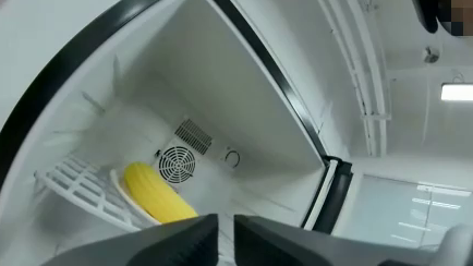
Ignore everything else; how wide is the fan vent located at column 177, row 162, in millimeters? I'd estimate 79 mm.
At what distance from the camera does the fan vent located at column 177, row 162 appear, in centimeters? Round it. It's 34 cm away.
